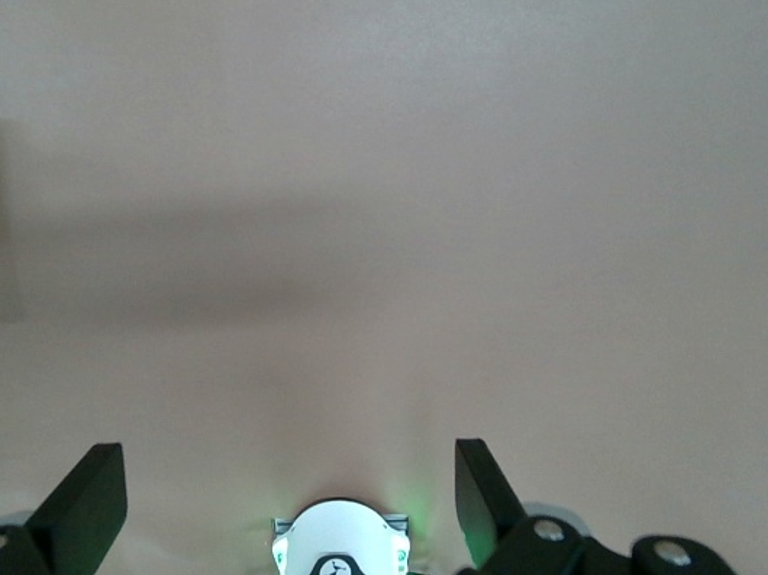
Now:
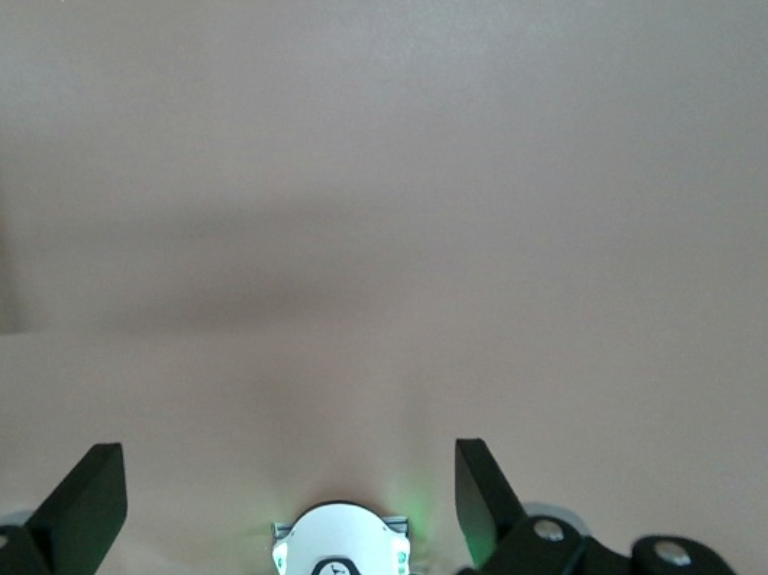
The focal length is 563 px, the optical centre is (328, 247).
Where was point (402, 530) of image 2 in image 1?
[402, 528]
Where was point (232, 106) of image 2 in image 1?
[245, 100]
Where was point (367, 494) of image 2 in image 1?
[367, 491]
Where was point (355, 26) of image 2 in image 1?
[371, 23]
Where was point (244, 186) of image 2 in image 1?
[254, 180]
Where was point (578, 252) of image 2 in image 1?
[587, 255]
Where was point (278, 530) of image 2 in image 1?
[279, 526]
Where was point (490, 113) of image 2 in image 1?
[503, 114]
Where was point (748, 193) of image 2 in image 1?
[758, 200]
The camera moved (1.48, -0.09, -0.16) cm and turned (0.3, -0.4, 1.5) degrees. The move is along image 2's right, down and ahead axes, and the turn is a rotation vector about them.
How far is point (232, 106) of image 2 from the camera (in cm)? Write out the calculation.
Match in image 1: (245, 100)
Lens distortion: small
Without the rotation = (245, 100) rotated by (-0.3, 0.4, -1.5) degrees = (245, 105)
Shift in x = 245 - 232 = 13 px
Pixels from centre = 245 - 328 = -83 px
Depth = (focal length * move right - pixels from centre * move ahead) / shift = (563 * 1.48 - (-83) * (-0.16)) / 13 = (833.24 - 13.28) / 13 = 819.96 / 13 = 63.1 cm
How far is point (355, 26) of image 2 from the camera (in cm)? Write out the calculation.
Match in image 1: (371, 23)
Lens distortion: small
Without the rotation = (371, 23) rotated by (-0.3, 0.4, -1.5) degrees = (369, 25)
Shift in x = 369 - 355 = 14 px
Pixels from centre = 369 - 328 = 41 px
Depth = (focal length * move right - pixels from centre * move ahead) / shift = (563 * 1.48 - 41 * (-0.16)) / 14 = (833.24 - (-6.56)) / 14 = 839.8 / 14 = 60.0 cm
